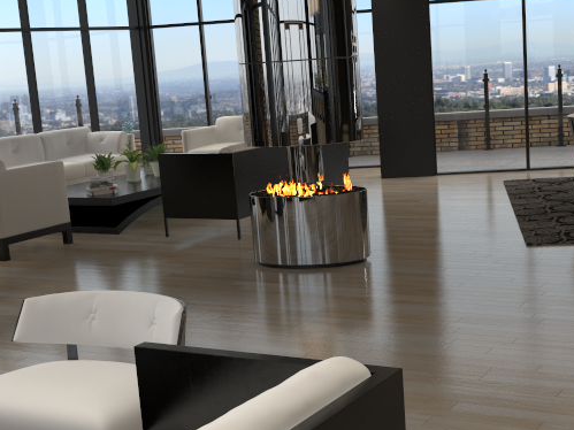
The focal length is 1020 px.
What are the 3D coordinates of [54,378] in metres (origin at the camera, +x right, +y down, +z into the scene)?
(-0.82, 0.58, 3.60)

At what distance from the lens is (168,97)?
1390cm

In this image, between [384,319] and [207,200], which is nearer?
[384,319]

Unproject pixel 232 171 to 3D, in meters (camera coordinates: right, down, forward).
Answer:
(-0.46, -0.36, 8.68)

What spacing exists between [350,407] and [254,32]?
525cm

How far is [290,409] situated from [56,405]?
57.4 inches

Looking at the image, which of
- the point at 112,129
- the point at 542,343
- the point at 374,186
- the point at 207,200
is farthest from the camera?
the point at 112,129

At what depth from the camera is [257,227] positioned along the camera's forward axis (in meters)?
7.50

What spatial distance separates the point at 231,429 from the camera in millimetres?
2003

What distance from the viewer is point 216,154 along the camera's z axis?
8.75 meters

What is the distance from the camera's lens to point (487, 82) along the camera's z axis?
12.0m

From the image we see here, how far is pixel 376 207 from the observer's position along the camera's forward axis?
1002cm

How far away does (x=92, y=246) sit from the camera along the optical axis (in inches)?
353

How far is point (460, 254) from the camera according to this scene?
7.44 m

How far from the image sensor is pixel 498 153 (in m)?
12.1

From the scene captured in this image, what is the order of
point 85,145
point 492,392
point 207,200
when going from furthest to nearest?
point 85,145
point 207,200
point 492,392

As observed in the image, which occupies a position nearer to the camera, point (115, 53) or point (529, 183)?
point (529, 183)

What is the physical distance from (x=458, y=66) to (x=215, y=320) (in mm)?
6834

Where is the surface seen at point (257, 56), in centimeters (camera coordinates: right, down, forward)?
(-21, -111, 721)

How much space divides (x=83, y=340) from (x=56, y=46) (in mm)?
9123

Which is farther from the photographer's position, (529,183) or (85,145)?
(85,145)

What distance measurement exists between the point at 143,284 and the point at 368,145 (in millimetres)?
6762

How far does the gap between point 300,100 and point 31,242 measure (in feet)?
11.6
